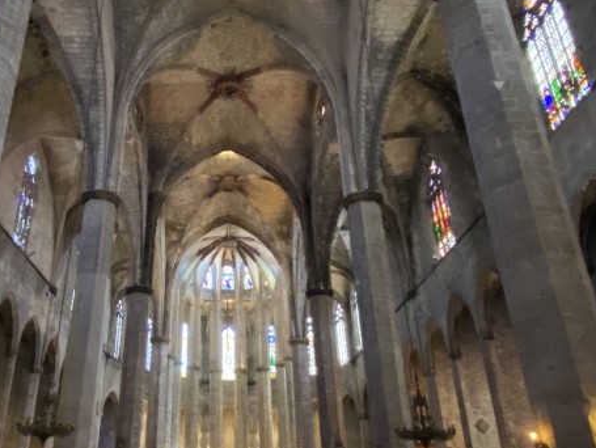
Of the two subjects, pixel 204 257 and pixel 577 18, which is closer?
pixel 577 18

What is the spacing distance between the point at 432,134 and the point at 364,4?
6.99 m

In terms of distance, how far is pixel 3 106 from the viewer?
9196mm

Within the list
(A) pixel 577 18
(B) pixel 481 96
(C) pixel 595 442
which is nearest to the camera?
(C) pixel 595 442

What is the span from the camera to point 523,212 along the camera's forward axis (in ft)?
29.4

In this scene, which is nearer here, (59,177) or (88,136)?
(88,136)

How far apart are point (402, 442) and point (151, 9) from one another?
15.1 m

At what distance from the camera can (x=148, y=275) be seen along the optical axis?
26.1 meters

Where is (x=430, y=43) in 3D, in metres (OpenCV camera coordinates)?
(4.34, -6.03, 20.59)

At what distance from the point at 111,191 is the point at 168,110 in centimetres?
880

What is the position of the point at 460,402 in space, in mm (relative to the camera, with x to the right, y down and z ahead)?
(5394, 6033, 21555)

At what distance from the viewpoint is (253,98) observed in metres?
25.9

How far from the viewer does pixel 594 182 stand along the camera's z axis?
50.3 ft

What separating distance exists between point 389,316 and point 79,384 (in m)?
8.51

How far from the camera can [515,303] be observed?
8.78 m

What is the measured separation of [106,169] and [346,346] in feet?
69.7

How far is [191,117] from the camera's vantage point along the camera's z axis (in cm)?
2620

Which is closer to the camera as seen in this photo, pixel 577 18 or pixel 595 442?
pixel 595 442

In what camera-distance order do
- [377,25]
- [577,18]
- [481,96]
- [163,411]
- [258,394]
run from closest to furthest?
[481,96], [577,18], [377,25], [163,411], [258,394]

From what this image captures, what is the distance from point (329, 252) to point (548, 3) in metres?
13.9

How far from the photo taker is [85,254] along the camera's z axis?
17.1m

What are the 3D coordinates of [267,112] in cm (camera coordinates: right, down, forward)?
(-139, -499, 2660)

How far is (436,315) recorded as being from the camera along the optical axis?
23.8 metres
